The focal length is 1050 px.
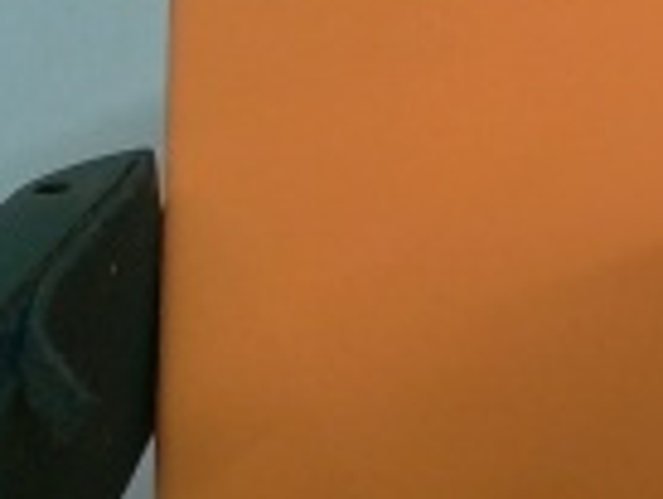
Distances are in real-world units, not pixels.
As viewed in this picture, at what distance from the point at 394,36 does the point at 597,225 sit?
0.080 feet

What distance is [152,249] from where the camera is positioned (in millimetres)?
89

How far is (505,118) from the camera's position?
0.086m

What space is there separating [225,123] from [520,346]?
0.102 feet

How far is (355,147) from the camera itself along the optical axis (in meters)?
0.087

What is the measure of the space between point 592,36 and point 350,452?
41mm

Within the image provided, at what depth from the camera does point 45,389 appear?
0.239 ft

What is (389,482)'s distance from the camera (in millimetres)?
78

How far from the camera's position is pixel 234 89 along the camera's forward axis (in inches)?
3.58

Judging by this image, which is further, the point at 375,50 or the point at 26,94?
the point at 26,94

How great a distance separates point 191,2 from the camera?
95 mm

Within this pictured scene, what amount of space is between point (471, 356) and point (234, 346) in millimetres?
18

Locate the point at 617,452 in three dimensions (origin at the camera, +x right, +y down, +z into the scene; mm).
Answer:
(21, 15, 76)

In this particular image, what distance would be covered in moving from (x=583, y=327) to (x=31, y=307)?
0.040 metres

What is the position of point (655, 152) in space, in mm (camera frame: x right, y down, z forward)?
(27, -8, 84)

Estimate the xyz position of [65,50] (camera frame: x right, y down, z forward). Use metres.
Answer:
(-0.044, -0.034, 0.183)

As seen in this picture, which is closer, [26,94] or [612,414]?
[612,414]

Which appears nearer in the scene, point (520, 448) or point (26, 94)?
point (520, 448)

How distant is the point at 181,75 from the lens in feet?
0.303

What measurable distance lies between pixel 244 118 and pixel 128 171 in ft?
0.034

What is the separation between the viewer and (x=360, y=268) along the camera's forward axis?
84 millimetres
